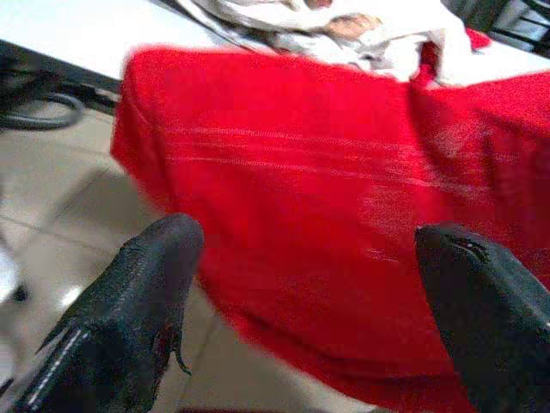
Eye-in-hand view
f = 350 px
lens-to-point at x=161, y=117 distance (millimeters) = 188
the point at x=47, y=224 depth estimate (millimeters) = 822
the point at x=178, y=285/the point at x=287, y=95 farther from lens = point at x=287, y=95
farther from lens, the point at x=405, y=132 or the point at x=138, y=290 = point at x=405, y=132
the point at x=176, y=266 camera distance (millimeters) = 82
